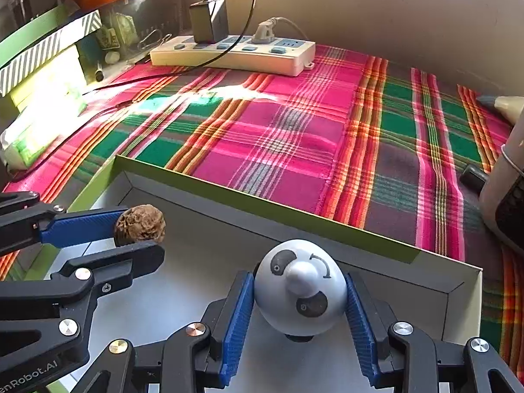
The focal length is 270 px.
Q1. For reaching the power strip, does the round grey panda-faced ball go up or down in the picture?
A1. Up

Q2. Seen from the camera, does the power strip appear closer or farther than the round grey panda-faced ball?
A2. Farther

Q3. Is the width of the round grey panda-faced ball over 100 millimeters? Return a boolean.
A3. False

